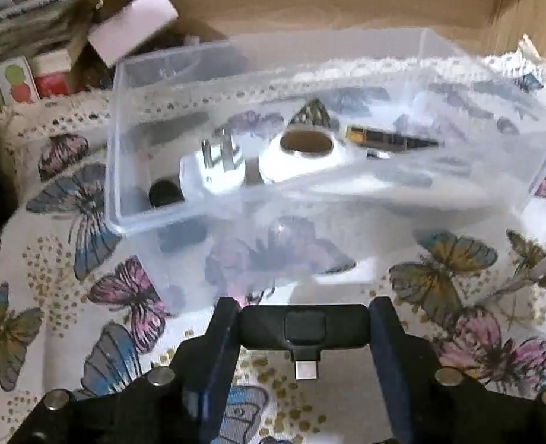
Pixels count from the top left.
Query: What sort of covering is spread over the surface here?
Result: It is a pale cloth or cover printed with colourful butterflies.
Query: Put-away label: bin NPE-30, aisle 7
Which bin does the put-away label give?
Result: The label gives bin NPE-30.
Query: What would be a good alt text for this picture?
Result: A black gripper in front of a clear plastic bin holding a few small items on a butterfly-patterned cloth.
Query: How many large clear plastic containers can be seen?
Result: There is one large clear plastic container.
Query: For this image, determine the depth of the spot at pixel x=510, y=265. Measure in mm.
Result: 191 millimetres.
